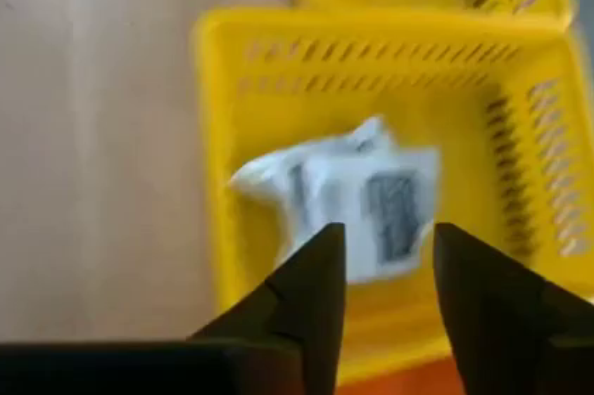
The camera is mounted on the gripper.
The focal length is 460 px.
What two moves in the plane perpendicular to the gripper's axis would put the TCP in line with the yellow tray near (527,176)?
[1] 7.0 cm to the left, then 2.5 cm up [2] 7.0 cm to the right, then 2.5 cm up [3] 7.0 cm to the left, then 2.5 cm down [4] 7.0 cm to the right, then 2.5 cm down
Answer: [4]
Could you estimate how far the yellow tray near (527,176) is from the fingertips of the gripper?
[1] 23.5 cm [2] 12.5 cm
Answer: [2]
